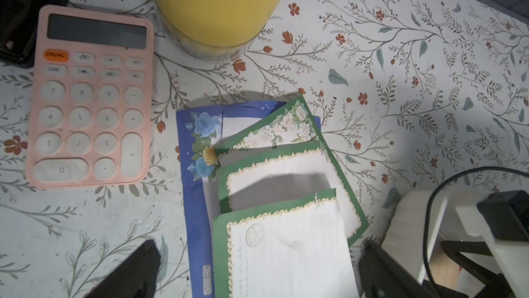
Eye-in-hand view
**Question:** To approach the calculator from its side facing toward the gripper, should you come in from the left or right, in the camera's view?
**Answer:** Right.

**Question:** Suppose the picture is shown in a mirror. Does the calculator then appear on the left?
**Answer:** No.

